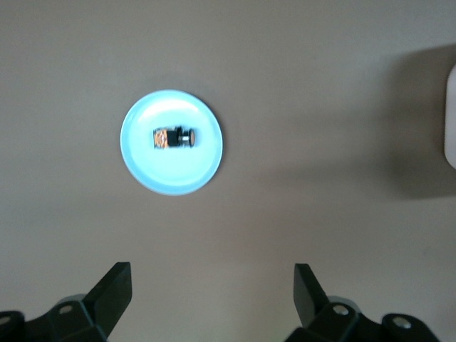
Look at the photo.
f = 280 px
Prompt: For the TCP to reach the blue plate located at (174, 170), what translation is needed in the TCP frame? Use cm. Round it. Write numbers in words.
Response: left nine centimetres; up four centimetres; forward thirty-six centimetres

